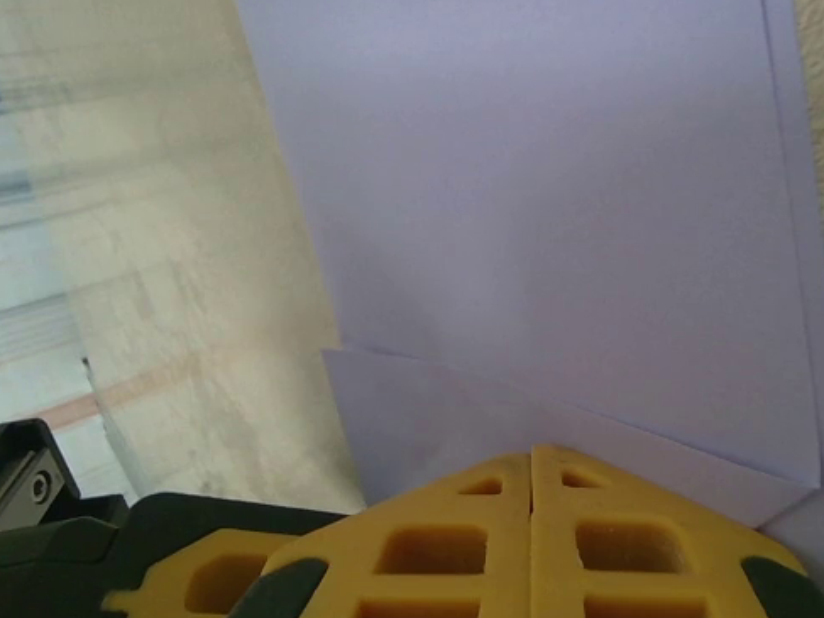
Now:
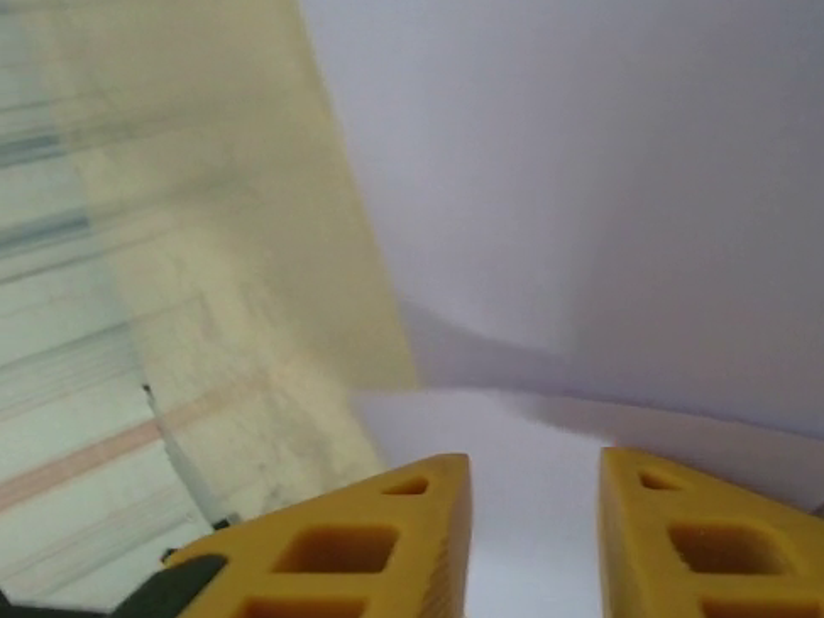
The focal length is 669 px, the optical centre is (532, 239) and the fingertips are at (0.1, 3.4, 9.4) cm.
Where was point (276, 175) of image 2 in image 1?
[203, 151]
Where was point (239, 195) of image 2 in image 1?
[172, 174]
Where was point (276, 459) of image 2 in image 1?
[206, 447]
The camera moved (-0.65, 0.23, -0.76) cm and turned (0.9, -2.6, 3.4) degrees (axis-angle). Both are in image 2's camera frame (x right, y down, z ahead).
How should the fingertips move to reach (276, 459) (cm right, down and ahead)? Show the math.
In image 1: (206, 447)
Lens distortion: small
With the camera's turn undone = (206, 447) rotated by (-0.9, 2.6, -3.4) degrees = (254, 472)
Disparity in x = 254 - 276 = -22 px
Pixels from centre = 254 - 532 = -278 px
Depth = (focal length * move right - pixels from centre * move ahead) / disparity = (669 * (-0.65) - (-278) * (-0.76)) / (-22) = (-434.85 - 211.28) / (-22) = -646.13 / (-22) = 29.4 cm
Right of the camera = (x - centre x) * depth / focal length = (276 - 532) * 29.4 / 669 = -11.3 cm
Down from the camera = (y - centre y) * depth / focal length = (459 - 239) * 29.4 / 669 = 9.7 cm
From the fingertips = (right, down, depth) - fingertips = (-11.3, 9.7, 29.4) - (0.1, 3.4, 9.4) = (-11.4, 6.3, 20.0) cm
Between the fingers? no
